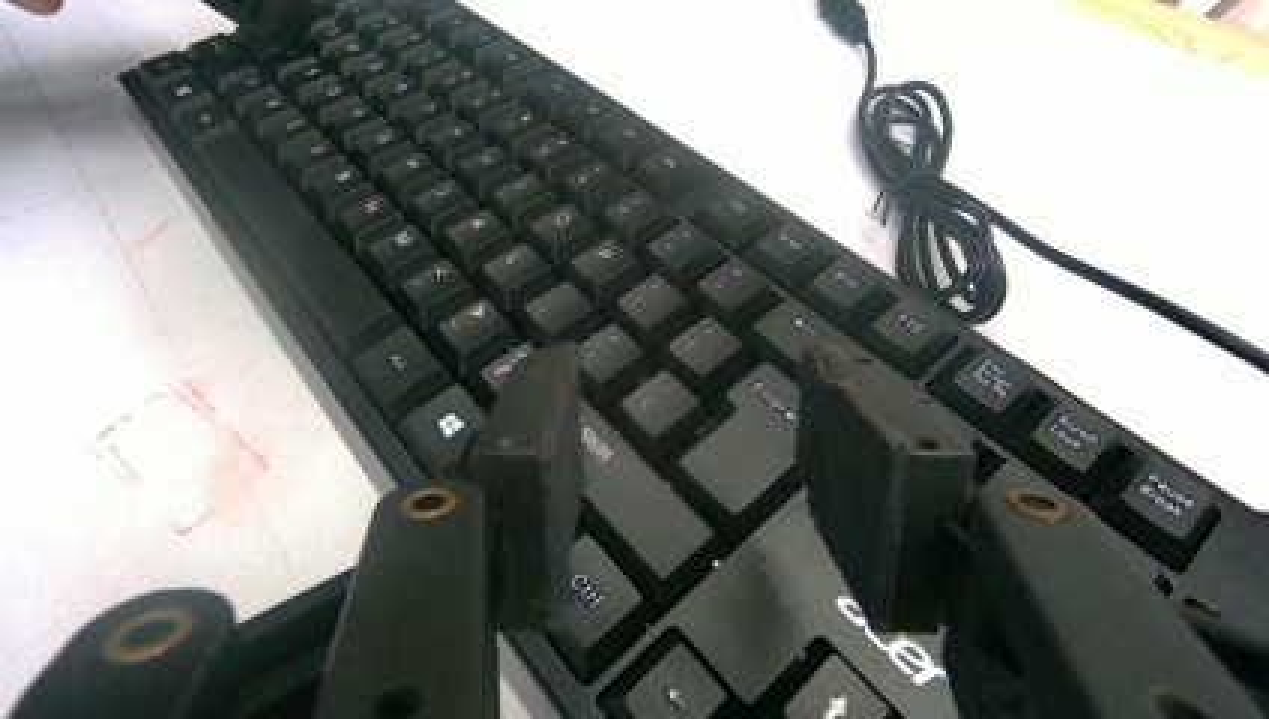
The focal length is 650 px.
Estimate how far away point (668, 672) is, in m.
0.113
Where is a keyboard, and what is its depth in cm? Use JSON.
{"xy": [468, 220], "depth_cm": 18.3}
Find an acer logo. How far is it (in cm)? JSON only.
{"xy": [911, 657], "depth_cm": 11.6}
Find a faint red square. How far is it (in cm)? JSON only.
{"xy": [175, 453], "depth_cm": 16.2}
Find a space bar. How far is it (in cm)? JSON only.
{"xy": [351, 310], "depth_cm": 16.7}
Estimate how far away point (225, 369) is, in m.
0.178
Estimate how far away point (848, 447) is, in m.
0.083
